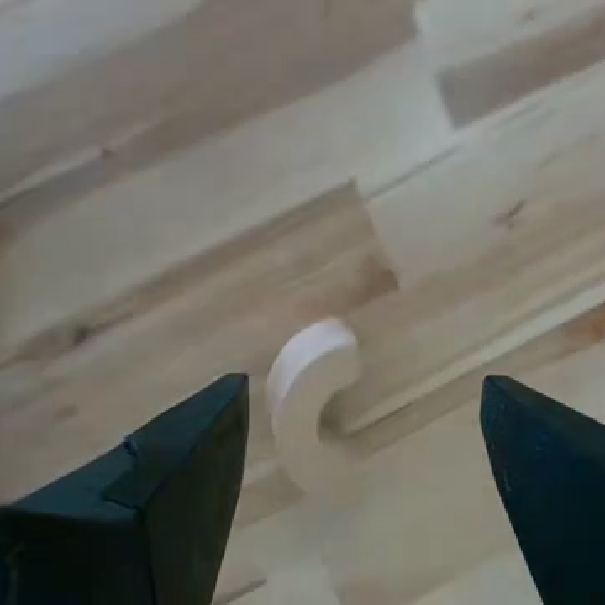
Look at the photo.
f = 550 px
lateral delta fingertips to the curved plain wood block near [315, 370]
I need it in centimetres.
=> 1.3 centimetres left
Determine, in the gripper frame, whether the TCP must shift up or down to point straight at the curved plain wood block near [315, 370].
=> Down
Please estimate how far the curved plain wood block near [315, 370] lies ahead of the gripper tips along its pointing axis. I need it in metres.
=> Approx. 0.063 metres
